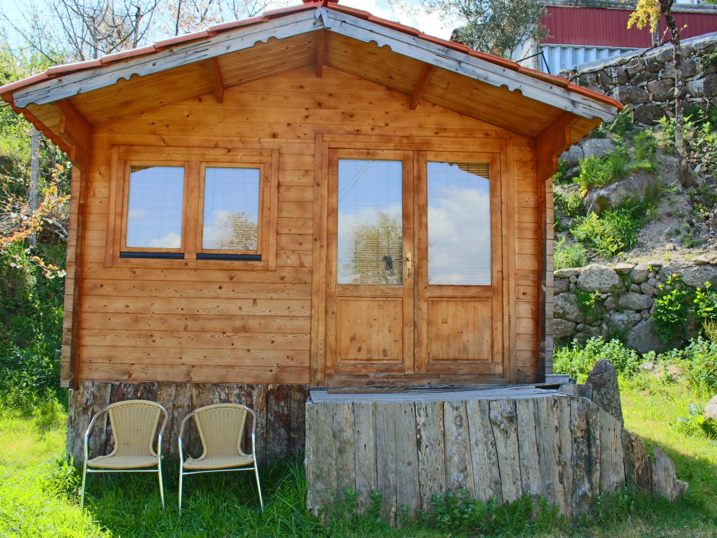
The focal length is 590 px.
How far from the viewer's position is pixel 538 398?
15.0ft

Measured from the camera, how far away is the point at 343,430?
4.48 meters

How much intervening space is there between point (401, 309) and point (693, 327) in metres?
6.25

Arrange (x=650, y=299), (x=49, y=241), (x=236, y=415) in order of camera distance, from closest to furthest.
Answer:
(x=236, y=415), (x=650, y=299), (x=49, y=241)

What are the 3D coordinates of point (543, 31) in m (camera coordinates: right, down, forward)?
(5.20, -6.66, 16.49)

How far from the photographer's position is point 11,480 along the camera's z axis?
18.0 feet

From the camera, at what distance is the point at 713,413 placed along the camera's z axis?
678 cm

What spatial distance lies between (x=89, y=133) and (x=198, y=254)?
1550 millimetres

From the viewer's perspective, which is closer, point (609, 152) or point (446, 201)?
point (446, 201)

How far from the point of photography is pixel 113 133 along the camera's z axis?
570 cm

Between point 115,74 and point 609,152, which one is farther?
point 609,152

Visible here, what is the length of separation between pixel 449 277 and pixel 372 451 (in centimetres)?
196

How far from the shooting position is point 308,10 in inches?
189

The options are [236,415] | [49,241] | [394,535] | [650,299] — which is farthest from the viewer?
[49,241]

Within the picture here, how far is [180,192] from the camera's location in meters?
5.70

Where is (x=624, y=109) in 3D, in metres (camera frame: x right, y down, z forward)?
(6.22, -3.73, 13.68)

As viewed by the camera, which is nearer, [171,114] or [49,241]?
[171,114]

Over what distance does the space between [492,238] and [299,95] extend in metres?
2.36

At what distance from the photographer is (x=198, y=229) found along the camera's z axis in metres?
5.63

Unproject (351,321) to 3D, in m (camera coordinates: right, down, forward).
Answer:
(-0.07, 0.51, 5.62)

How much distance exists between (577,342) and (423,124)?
590 cm

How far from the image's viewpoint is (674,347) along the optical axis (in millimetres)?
9503

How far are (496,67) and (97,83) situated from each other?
3171mm
